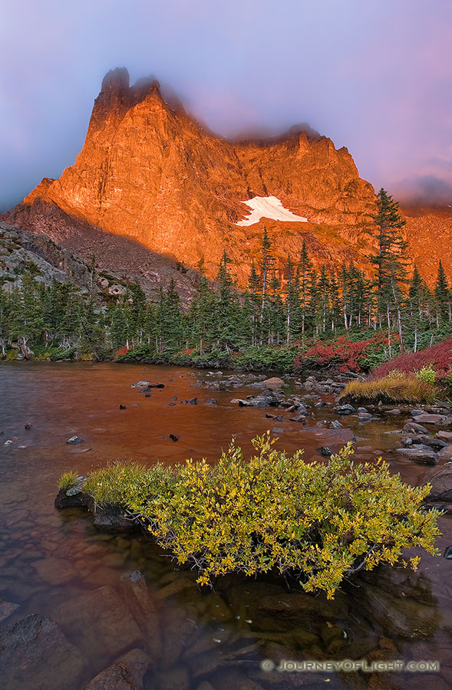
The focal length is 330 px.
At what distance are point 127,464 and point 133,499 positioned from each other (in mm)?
2771

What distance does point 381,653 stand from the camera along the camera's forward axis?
396 cm

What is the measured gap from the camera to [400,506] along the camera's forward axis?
488 centimetres

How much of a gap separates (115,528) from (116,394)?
66.6 feet

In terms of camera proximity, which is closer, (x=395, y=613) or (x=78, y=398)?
(x=395, y=613)

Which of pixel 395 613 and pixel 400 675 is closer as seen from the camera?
pixel 400 675

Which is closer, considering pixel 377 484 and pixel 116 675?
pixel 116 675

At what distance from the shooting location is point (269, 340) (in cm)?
6575

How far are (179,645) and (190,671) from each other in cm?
39

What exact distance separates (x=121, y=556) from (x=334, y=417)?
540 inches

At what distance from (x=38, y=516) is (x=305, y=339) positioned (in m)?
53.2

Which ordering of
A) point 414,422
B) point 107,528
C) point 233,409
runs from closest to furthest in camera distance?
point 107,528 → point 414,422 → point 233,409

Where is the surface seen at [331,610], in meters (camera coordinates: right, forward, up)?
(1.46, 4.64, -3.70)

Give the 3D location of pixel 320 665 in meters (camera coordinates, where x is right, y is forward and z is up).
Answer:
(1.09, 3.87, -3.71)

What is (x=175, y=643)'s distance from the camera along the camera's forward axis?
4227 mm

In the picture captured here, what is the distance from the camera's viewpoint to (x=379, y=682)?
3621mm

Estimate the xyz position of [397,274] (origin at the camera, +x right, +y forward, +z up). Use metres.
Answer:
(20.90, 40.78, 8.67)

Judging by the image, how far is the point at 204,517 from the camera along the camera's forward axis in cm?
498

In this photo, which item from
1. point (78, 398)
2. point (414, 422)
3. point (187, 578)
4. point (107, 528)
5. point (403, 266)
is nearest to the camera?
point (187, 578)

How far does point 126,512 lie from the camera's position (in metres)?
6.84

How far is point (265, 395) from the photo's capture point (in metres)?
24.2

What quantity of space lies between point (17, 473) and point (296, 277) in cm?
6741

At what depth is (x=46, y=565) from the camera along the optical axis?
5805 mm
